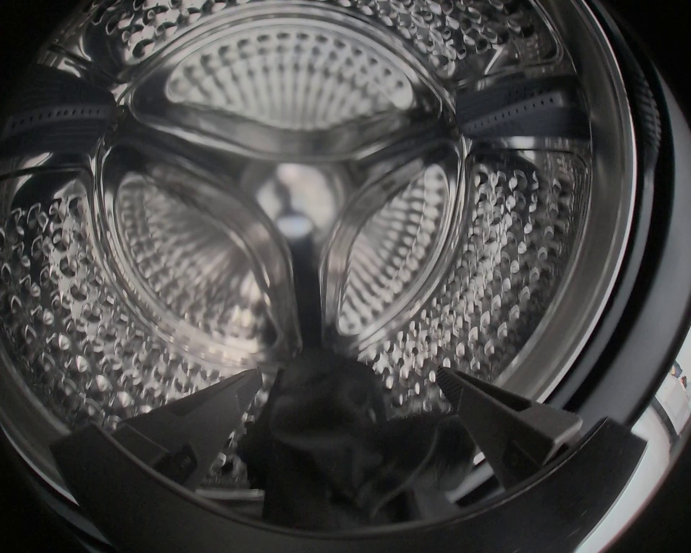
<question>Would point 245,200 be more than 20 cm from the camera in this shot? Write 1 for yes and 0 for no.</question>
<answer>0</answer>
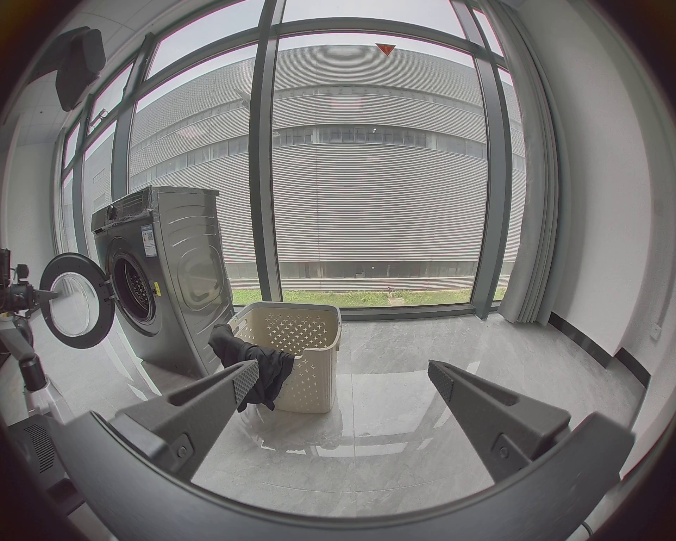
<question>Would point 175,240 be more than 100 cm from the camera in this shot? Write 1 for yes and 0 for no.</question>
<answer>0</answer>
